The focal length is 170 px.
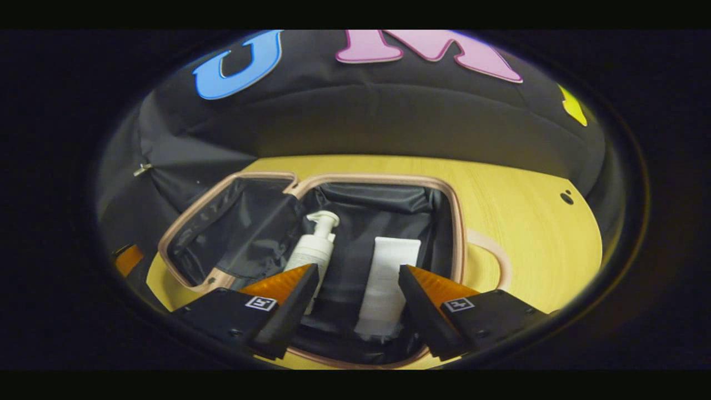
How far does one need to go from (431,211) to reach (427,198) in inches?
0.97

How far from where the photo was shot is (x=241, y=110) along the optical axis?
310 millimetres

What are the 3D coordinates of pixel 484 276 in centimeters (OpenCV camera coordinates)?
(17.9, 10.0, 16.0)

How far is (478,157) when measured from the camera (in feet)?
1.02

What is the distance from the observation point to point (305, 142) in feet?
1.38

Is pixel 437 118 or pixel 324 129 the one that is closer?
pixel 437 118

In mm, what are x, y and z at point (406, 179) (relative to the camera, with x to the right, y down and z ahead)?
(79, -59, 249)

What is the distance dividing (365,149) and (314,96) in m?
0.21

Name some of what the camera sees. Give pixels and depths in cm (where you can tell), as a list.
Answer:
- yellow table [527,205]
- white tube [389,278]
- pink suitcase [377,179]: 26.2 cm
- white pump bottle [314,253]

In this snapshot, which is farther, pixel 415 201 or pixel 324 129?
pixel 324 129

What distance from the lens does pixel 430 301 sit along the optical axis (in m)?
0.08

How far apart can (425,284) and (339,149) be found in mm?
425

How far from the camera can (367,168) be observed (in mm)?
376

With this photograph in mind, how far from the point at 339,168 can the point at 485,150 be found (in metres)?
0.38

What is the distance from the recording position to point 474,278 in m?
0.17

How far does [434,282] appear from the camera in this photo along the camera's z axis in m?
0.10

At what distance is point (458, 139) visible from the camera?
28.8 cm

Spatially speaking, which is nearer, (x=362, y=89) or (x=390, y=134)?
(x=362, y=89)
